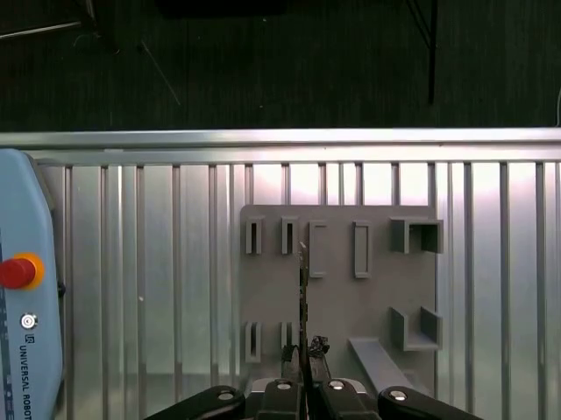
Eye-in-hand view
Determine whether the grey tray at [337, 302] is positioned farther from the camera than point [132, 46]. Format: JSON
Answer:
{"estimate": false}
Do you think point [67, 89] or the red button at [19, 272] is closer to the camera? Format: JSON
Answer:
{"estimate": "red button at [19, 272]"}
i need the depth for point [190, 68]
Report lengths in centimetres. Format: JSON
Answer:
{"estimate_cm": 118}
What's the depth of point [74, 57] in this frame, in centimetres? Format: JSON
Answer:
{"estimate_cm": 118}
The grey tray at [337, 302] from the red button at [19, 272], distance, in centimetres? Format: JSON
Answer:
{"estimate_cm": 31}
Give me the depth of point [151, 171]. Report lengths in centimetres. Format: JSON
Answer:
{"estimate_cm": 37}
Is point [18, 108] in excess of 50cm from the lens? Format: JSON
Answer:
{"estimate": true}
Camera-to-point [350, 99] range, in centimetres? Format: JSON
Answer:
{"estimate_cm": 118}
